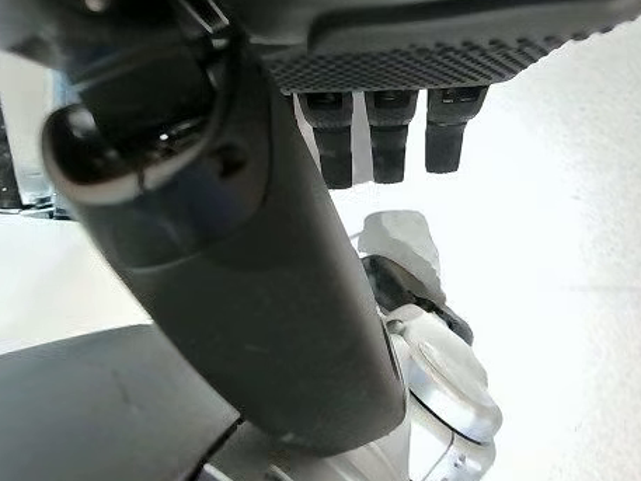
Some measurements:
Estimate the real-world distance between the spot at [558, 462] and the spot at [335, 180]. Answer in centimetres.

about 60.5 cm

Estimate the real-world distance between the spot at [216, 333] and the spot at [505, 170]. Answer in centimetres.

about 64.5 cm

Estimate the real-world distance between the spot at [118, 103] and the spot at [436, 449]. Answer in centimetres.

about 23.3 cm

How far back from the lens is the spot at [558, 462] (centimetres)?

about 55.3 cm

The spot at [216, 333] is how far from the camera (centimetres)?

about 6.6 cm

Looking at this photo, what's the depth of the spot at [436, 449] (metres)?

about 0.225 m

